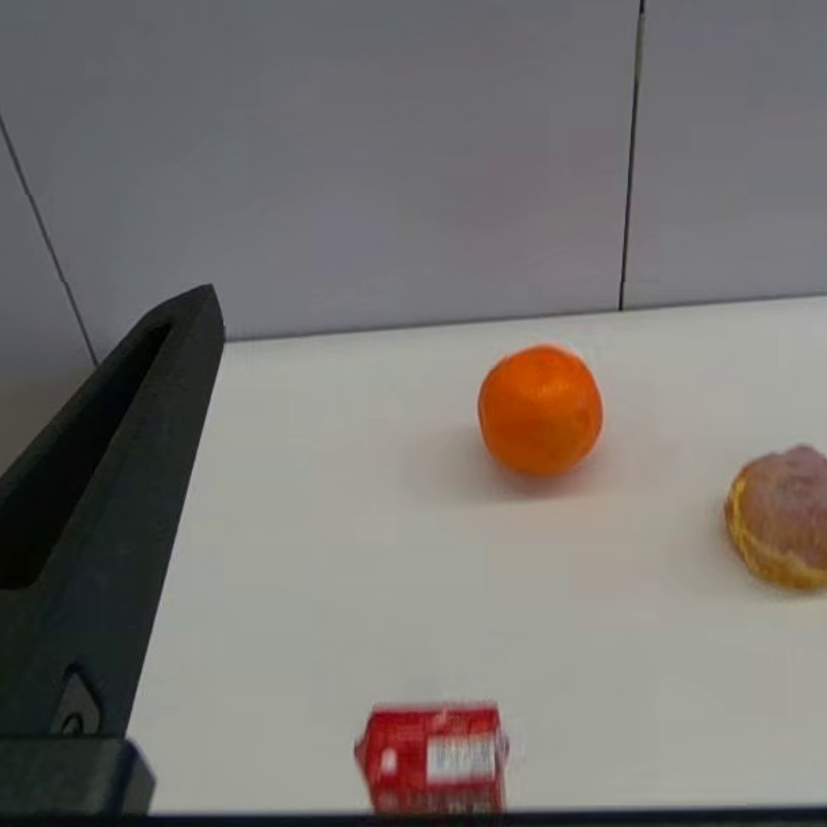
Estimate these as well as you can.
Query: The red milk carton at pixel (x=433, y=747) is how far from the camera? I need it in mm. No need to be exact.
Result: About 328 mm
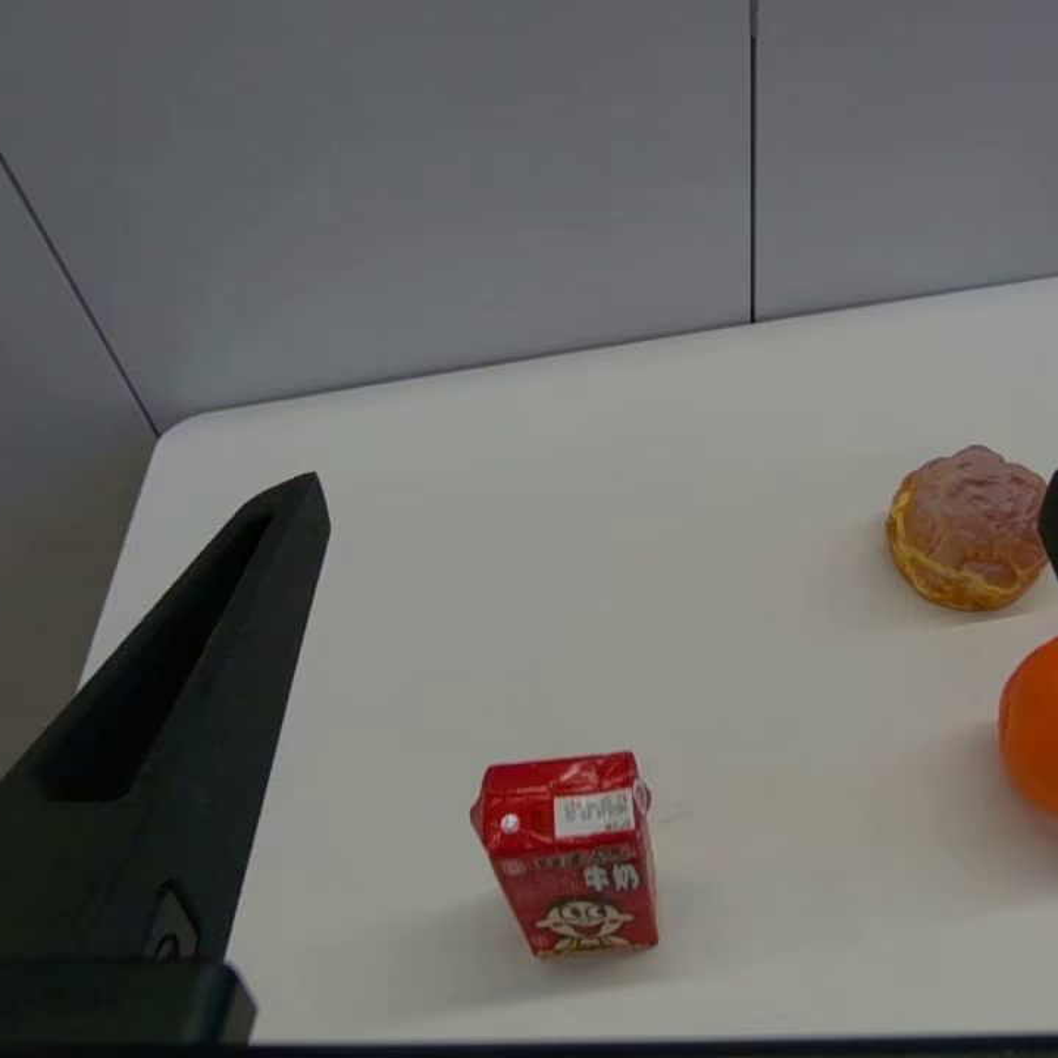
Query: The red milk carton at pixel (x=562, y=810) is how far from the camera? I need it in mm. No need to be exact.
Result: About 300 mm
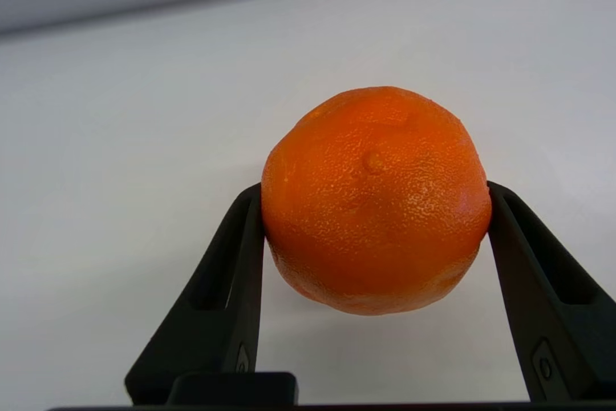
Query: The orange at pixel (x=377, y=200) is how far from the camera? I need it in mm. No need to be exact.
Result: About 86 mm
